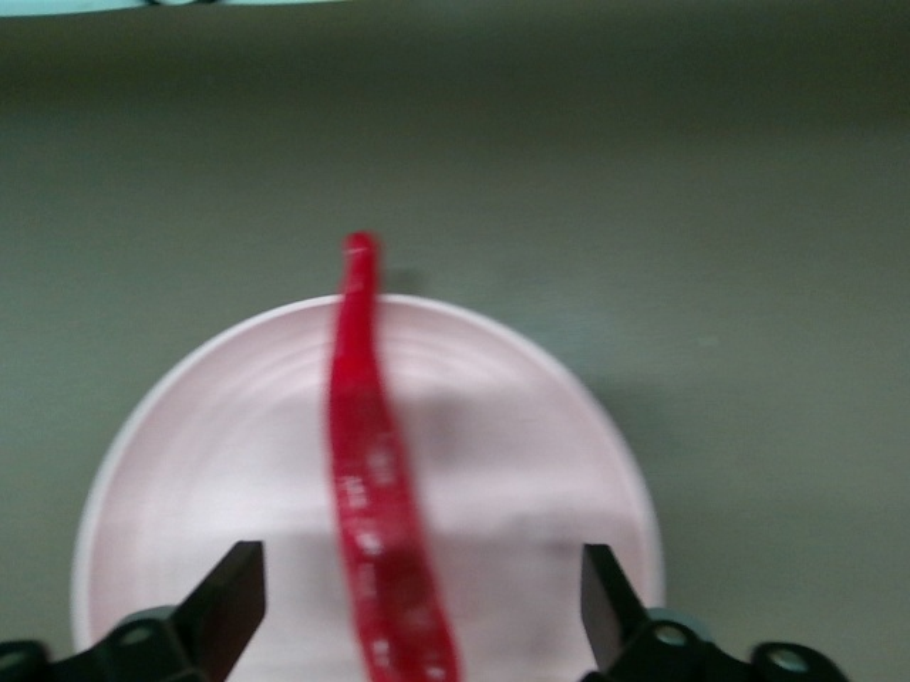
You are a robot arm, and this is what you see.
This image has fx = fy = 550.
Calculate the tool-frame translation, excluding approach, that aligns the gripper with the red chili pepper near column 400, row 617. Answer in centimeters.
Move 1.1cm left and 4.0cm down.
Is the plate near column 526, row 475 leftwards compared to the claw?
No.
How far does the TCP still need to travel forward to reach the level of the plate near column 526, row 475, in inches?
1.7in ahead.
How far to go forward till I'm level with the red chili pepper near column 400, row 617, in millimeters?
About 34mm along the axis.
